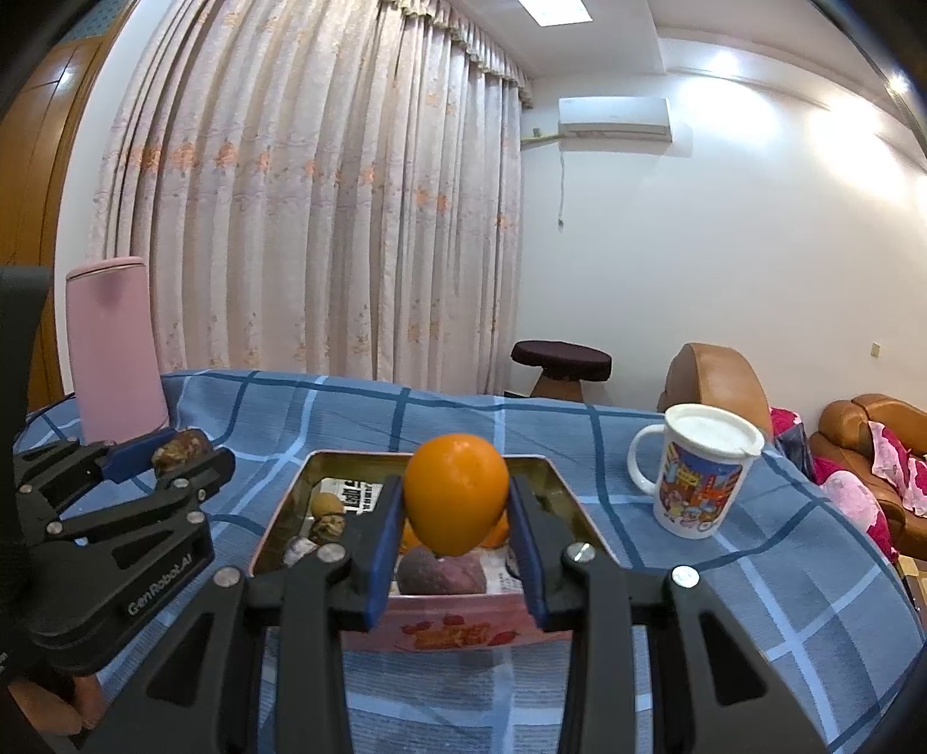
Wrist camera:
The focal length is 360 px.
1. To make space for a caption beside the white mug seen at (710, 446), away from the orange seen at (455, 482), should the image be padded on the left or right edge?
right
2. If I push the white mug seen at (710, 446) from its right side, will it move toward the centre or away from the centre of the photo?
toward the centre
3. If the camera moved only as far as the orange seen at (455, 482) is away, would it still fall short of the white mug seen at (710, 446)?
yes
